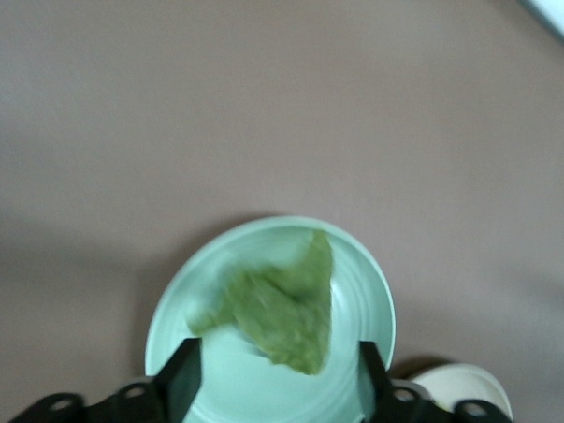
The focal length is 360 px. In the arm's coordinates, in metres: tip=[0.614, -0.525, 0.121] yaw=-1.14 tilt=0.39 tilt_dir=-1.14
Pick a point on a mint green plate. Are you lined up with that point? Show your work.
Mint green plate: at (253, 404)
Going straight down, the gripper lands at: (232, 304)
Gap right in the image ≈ 0.015 m
Gap up in the image ≈ -0.086 m
Image right, in the arm's axes = (cos(yaw), sin(yaw)) = (cos(-1.14), sin(-1.14)) = (0.418, -0.909)
Image up, in the arm's axes = (-sin(yaw), cos(yaw)) = (0.909, 0.418)
Move = gap right × image right + gap up × image up = 0.015 × (0.418, -0.909) + (-0.086) × (0.909, 0.418) = (-0.072, -0.050) m
Goal = tip + move = (0.614, -0.525) + (-0.072, -0.050) = (0.542, -0.575) m
Length of the move = √((-0.072)² + (-0.050)²) = 0.088 m
Lined up (within 0.02 m)? 0.088 ≥ 0.02, so no
